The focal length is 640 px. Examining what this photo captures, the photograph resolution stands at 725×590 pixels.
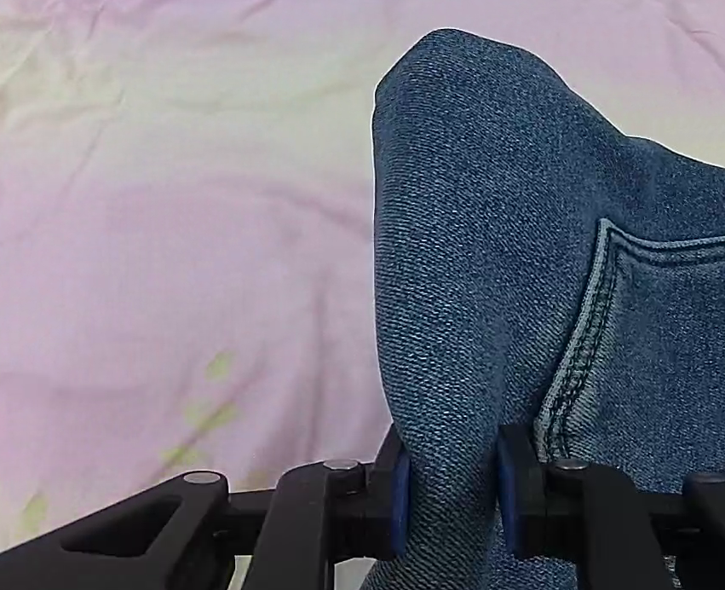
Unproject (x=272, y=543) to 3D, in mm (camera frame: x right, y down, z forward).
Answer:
(-13, 33, 82)

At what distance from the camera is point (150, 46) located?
584 mm

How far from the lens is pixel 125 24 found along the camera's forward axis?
60.2 centimetres

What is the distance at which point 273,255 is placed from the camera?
45.6 cm

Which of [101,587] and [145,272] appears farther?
[145,272]

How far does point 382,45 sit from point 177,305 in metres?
0.35

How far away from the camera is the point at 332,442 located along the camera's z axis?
376 millimetres

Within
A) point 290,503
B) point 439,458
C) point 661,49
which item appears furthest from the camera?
point 661,49

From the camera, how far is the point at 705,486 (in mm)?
87

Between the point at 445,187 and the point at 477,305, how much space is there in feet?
0.10

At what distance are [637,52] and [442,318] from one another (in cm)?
68.8

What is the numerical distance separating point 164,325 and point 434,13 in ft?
1.51

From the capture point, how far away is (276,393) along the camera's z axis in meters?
0.39

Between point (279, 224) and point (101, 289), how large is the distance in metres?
0.14

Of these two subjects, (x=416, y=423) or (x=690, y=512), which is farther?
(x=416, y=423)

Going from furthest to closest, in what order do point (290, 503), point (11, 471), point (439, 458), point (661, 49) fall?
point (661, 49), point (11, 471), point (439, 458), point (290, 503)

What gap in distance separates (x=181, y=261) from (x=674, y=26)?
0.70m

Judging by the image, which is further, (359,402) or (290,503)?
(359,402)

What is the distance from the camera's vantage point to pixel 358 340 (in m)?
0.42

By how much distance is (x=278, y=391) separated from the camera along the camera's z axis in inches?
15.48

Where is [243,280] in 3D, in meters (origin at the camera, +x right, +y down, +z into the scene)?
(-0.083, -0.010, 0.440)

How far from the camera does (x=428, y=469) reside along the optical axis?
0.425ft

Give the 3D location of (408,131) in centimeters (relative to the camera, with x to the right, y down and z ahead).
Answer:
(1.1, -4.1, 15.8)
